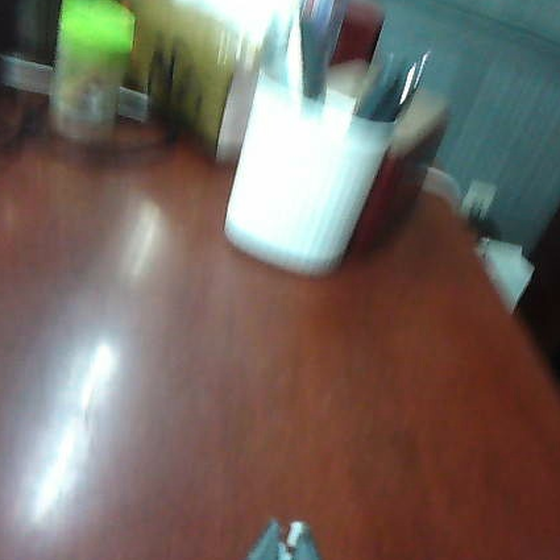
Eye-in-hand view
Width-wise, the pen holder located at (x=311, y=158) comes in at 8.4 centimeters.
